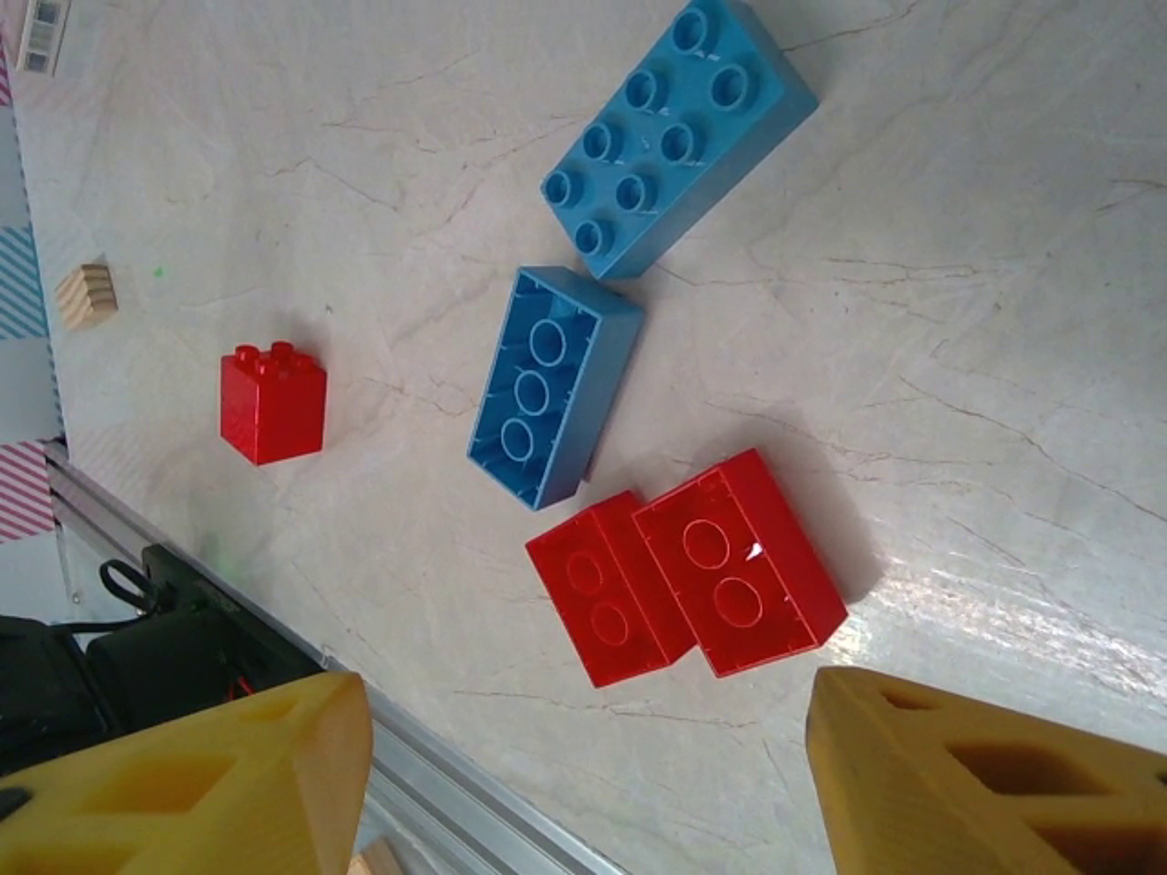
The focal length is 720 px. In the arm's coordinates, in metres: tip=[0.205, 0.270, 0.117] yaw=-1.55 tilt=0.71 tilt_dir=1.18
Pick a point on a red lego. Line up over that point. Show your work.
Red lego: at (274, 391)
Spot straight below the gripper: (857, 514)
Offset right in the image ≈ -0.227 m
Offset up in the image ≈ 0.017 m
Image right, in the arm's axes = (cos(yaw), sin(yaw)) = (cos(-1.55), sin(-1.55)) = (0.021, -1.000)
Image up, in the arm's axes = (-sin(yaw), cos(yaw)) = (1.000, 0.021)
Move = offset right × image right + offset up × image up = -0.227 × (0.021, -1.000) + 0.017 × (1.000, 0.021) = (0.012, 0.227) m
New position = tip + move = (0.205, 0.270) + (0.012, 0.227) = (0.217, 0.497) m
Distance to move = √(0.012² + 0.227²) = 0.227 m
Lined up to begin with (within 0.02 m)? 0.227 ≥ 0.02, so no
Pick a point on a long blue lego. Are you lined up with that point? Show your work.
Long blue lego: at (569, 329)
Spot straight below the gripper: (857, 514)
Offset right in the image ≈ -0.072 m
Offset up in the image ≈ 0.044 m
Image right, in the arm's axes = (cos(yaw), sin(yaw)) = (cos(-1.55), sin(-1.55)) = (0.021, -1.000)
Image up, in the arm's axes = (-sin(yaw), cos(yaw)) = (1.000, 0.021)
Move = offset right × image right + offset up × image up = -0.072 × (0.021, -1.000) + 0.044 × (1.000, 0.021) = (0.042, 0.073) m
New position = tip + move = (0.205, 0.270) + (0.042, 0.073) = (0.247, 0.343) m
Distance to move = √(0.042² + 0.073²) = 0.084 m
Lined up (within 0.02 m)? 0.084 ≥ 0.02, so no
